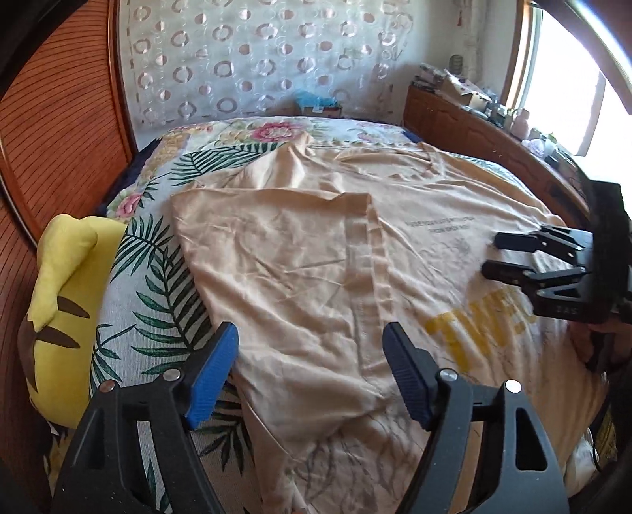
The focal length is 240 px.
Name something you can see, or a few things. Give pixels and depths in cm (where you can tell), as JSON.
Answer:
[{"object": "shirt", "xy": [300, 269], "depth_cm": 16.8}, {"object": "yellow plush pillow", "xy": [63, 300]}, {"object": "cluttered wooden cabinet", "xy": [466, 115], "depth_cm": 119.1}]

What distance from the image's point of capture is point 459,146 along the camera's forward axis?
1.363 metres

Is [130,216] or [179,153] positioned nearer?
[130,216]

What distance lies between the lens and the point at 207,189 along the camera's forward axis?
207mm

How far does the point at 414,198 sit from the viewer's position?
24.0 cm

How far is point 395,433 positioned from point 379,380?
1.31 inches

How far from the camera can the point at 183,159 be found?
27.5 centimetres

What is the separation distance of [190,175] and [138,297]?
167 millimetres

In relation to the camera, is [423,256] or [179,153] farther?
[179,153]

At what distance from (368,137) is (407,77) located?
124.5cm

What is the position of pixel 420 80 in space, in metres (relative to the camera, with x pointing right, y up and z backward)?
(0.966, 1.620, -1.512)

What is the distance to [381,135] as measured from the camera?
1.140 m

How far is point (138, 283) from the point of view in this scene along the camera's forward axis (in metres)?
0.153

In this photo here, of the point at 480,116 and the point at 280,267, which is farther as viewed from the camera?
the point at 480,116

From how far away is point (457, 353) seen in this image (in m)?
0.134

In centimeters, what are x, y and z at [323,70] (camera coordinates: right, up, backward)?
(10.6, 153.7, -147.1)

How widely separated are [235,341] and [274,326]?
32 mm

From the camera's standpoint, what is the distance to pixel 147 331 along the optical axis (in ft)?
0.431
